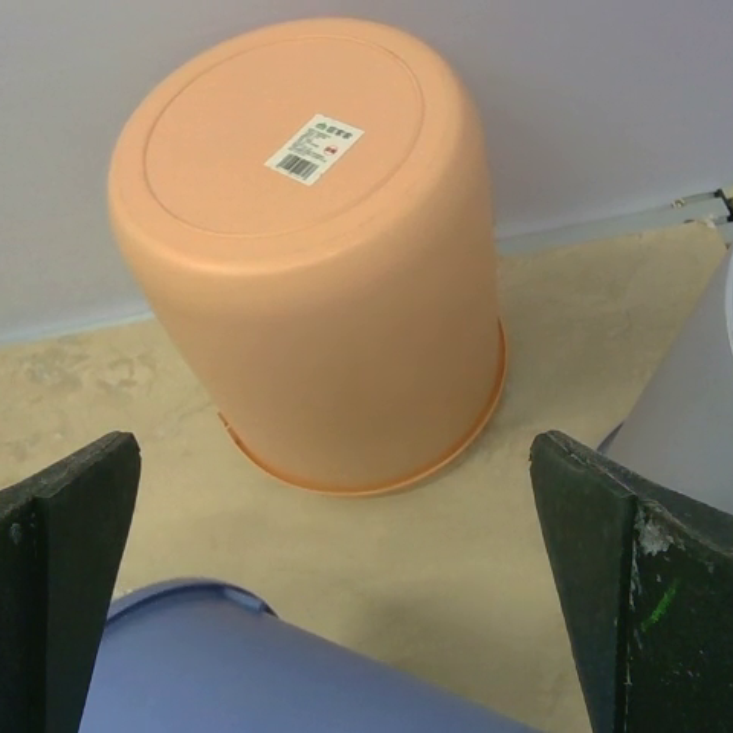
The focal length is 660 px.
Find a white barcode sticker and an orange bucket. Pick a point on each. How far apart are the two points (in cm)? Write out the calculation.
White barcode sticker: pixel (326, 138), depth ≈ 32.9 cm
Orange bucket: pixel (298, 179), depth ≈ 31.9 cm
Gap in the image plane ≈ 2.7 cm
Depth gap = 32.9 − 31.9 = 1.0 cm
Total distance = √(gap in the image plane² + depth gap²) = √(2.7² + 1.0²) = 2.9 cm
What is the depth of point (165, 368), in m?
0.588
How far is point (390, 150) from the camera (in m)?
0.316
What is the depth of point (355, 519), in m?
0.486
